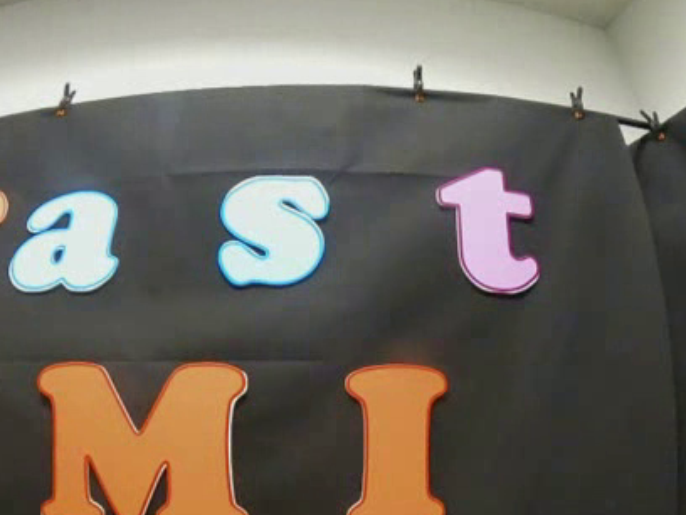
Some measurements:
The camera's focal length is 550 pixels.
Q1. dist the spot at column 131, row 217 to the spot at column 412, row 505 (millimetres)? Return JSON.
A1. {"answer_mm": 772}

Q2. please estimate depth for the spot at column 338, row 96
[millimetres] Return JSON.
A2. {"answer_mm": 1144}

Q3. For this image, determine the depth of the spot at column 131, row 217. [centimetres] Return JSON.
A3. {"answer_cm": 96.6}

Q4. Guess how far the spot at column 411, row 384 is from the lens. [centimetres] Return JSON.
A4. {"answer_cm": 87.1}

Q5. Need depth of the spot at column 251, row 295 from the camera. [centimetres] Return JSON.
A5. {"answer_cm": 91.2}

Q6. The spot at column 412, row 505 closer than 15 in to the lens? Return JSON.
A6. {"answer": false}

